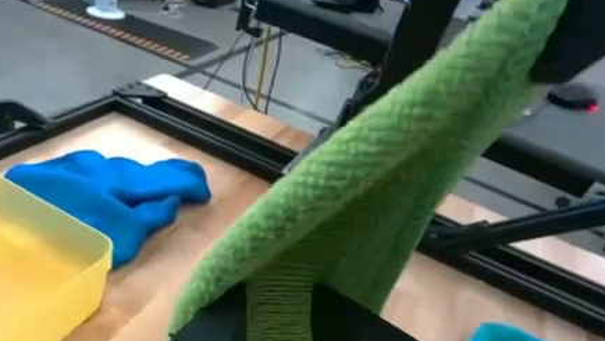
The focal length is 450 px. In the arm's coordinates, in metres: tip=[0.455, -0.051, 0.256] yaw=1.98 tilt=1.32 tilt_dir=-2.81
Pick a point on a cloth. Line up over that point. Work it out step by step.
Cloth: at (333, 228)
Going straight down, the gripper lands at: (280, 304)
Gap right in the image ≈ 0.004 m
Gap up in the image ≈ 0.001 m
Image right, in the arm's axes = (cos(yaw), sin(yaw)) = (cos(1.98), sin(1.98)) = (-0.398, 0.917)
Image up, in the arm's axes = (-sin(yaw), cos(yaw)) = (-0.917, -0.398)
Move = gap right · image right + gap up · image up = 0.004 · (-0.398, 0.917) + 0.001 · (-0.917, -0.398) = (-0.003, 0.003) m
New position = tip + move = (0.455, -0.051) + (-0.003, 0.003) = (0.452, -0.048) m
Distance to move = √((-0.003)² + 0.003²) = 0.004 m
Lined up before moving (within 0.02 m)? 0.004 < 0.02, so yes
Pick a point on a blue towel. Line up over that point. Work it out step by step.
Blue towel: at (118, 194)
Going straight down, the gripper lands at: (280, 304)
Gap right in the image ≈ -0.089 m
Gap up in the image ≈ 0.342 m
Image right, in the arm's axes = (cos(yaw), sin(yaw)) = (cos(1.98), sin(1.98)) = (-0.398, 0.917)
Image up, in the arm's axes = (-sin(yaw), cos(yaw)) = (-0.917, -0.398)
Move = gap right · image right + gap up · image up = -0.089 · (-0.398, 0.917) + 0.342 · (-0.917, -0.398) = (-0.278, -0.218) m
New position = tip + move = (0.455, -0.051) + (-0.278, -0.218) = (0.177, -0.269) m
Distance to move = √((-0.278)² + (-0.218)²) = 0.353 m
Lined up before moving (within 0.02 m)? 0.353 ≥ 0.02, so no
